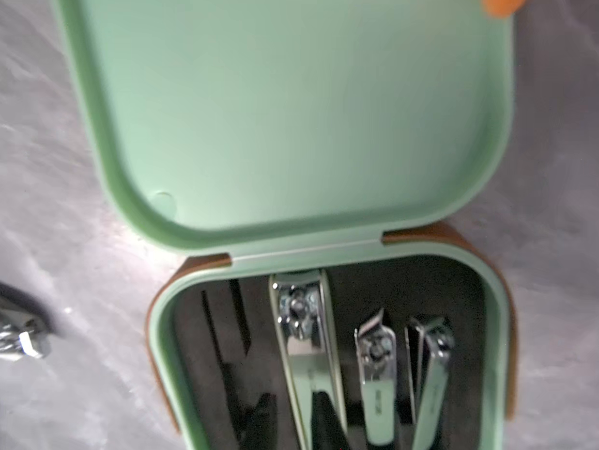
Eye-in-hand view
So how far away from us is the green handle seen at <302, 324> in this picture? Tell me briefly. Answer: Approximately 10.5 centimetres.
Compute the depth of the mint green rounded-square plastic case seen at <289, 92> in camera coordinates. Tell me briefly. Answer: It's 9.3 centimetres away.
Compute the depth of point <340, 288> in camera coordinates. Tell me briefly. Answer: Estimated at 10.7 centimetres.
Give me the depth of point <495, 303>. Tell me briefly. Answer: It's 10.3 centimetres away.
